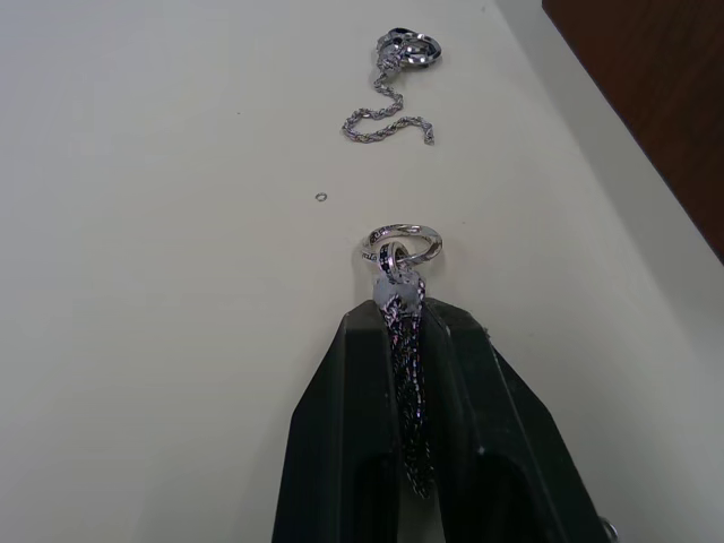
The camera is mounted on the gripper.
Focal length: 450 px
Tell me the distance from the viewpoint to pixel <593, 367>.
around 90 mm
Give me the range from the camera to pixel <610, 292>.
around 101 mm
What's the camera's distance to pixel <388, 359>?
around 71 mm
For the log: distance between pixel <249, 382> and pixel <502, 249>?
around 66 mm
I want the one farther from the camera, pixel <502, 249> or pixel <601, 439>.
pixel <502, 249>
